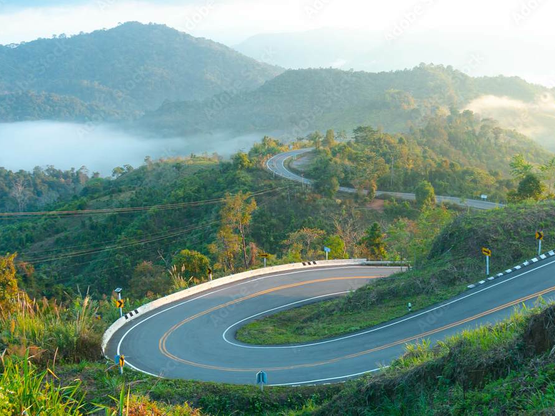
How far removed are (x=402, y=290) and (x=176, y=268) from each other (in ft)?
50.7

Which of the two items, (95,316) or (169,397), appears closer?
(169,397)

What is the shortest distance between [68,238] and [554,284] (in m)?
51.9

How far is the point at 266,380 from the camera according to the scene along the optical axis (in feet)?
39.4

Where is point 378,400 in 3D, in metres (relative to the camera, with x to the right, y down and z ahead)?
(1.81, 3.44, 7.41)

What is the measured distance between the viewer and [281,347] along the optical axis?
1591 cm

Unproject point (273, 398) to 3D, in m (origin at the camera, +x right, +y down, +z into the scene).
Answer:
(-0.09, 4.83, 10.51)

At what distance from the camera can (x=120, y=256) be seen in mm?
44243

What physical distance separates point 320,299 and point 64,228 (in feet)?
146

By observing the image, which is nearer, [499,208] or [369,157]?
[499,208]

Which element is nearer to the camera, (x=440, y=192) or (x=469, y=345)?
(x=469, y=345)

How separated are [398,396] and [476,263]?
11.7 meters

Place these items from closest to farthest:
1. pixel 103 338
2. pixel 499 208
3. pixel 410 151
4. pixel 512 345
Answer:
pixel 512 345, pixel 103 338, pixel 499 208, pixel 410 151

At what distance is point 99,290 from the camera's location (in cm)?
4162

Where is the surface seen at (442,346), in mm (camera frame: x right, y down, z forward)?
(3428, 2872, 8594)

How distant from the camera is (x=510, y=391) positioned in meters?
5.75

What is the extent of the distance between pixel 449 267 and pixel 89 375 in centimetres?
1384

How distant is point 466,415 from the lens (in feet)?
19.3

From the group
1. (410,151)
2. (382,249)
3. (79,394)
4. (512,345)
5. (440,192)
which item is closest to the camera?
(512,345)

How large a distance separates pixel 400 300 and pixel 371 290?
1.41 m

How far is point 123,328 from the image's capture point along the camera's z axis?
18.8 metres

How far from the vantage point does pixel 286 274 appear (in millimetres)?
26408

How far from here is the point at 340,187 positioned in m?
52.1
